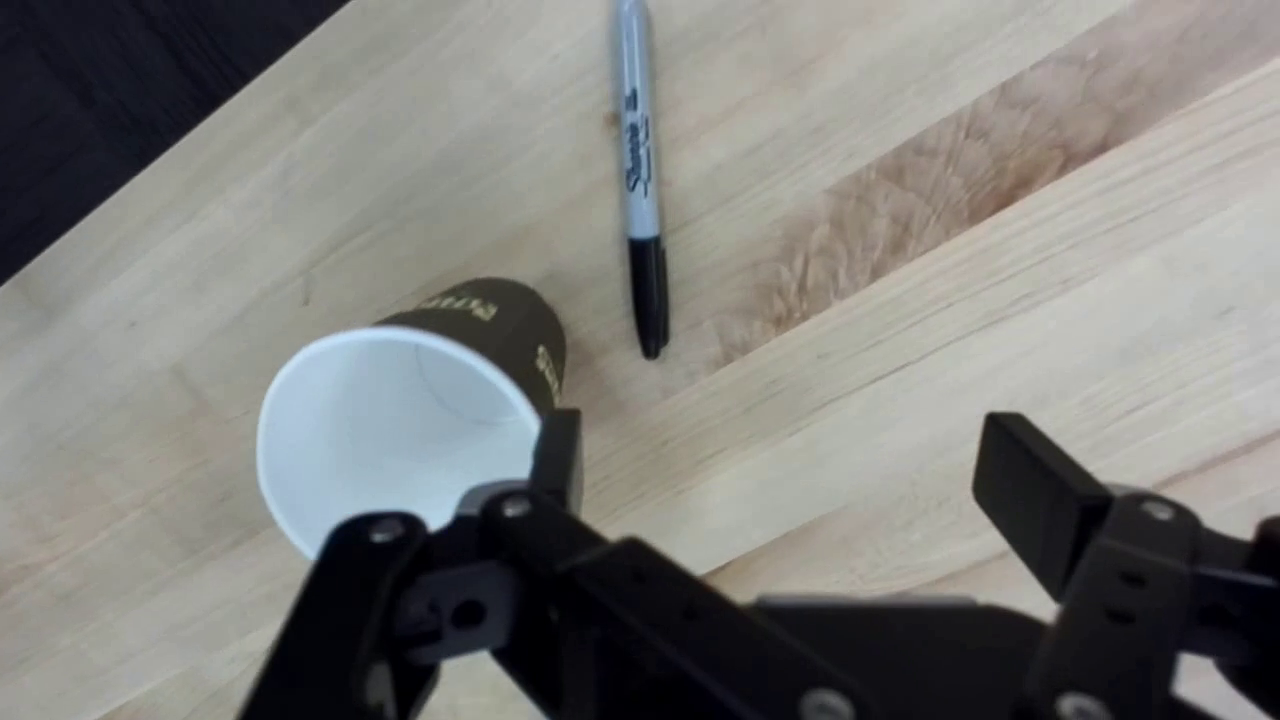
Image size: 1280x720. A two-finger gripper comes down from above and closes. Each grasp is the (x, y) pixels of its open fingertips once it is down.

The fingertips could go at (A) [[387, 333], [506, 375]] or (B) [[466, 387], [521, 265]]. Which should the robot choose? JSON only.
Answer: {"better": "B", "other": "too_narrow"}

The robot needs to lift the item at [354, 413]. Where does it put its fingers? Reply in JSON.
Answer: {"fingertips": [[317, 293], [572, 414]]}

